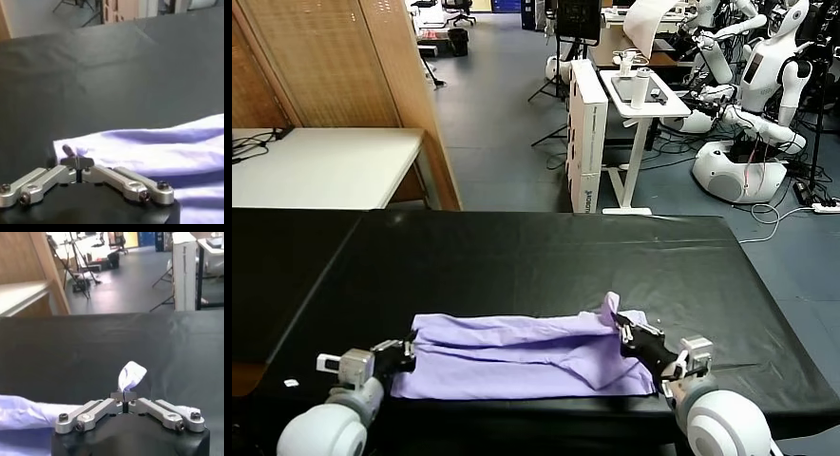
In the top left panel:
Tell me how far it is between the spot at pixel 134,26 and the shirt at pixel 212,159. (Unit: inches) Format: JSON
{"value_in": 15.3}
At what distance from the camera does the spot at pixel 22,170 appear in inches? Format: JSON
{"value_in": 10.8}
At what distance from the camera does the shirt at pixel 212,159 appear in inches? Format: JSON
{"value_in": 10.9}
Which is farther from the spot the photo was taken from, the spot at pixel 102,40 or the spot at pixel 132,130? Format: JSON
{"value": "spot at pixel 102,40"}
